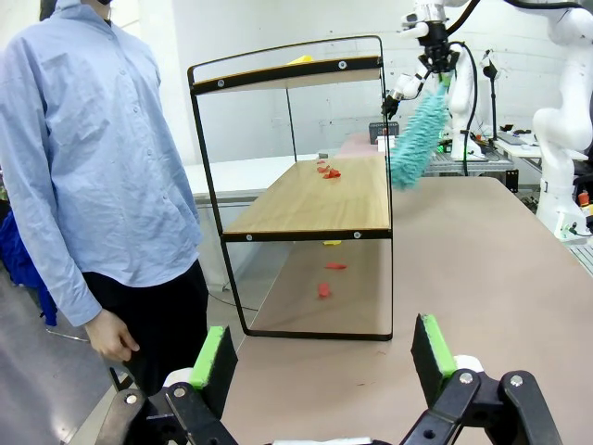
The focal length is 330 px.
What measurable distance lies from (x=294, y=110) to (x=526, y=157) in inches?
95.54

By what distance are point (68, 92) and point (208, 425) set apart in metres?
0.58

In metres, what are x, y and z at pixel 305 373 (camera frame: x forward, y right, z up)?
(0.383, 0.002, -0.162)

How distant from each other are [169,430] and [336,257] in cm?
56.2

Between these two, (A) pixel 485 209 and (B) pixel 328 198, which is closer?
(B) pixel 328 198

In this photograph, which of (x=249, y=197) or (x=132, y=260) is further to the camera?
(x=249, y=197)

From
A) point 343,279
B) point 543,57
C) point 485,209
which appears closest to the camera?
point 343,279

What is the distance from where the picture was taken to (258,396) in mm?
356

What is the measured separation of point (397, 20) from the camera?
8.859 feet

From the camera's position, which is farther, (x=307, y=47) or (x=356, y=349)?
(x=307, y=47)

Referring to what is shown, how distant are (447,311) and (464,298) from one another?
0.05m

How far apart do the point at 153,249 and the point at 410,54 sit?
3.18m

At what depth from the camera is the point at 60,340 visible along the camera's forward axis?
1.72 meters

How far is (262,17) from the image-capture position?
2894 mm

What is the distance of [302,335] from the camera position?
44.3cm

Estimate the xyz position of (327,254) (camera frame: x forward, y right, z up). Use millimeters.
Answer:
(659, 48, -30)

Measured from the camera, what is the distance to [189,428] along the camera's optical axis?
0.08 meters

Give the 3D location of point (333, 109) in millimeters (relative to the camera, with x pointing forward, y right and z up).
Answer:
(3321, 311, 1359)

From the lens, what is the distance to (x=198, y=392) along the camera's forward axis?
0.341 ft

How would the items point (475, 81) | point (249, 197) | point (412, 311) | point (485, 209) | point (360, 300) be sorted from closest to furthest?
point (412, 311), point (360, 300), point (485, 209), point (249, 197), point (475, 81)

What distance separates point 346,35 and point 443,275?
3.13 meters

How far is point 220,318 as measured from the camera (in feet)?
6.11

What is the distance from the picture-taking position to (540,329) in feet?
1.20
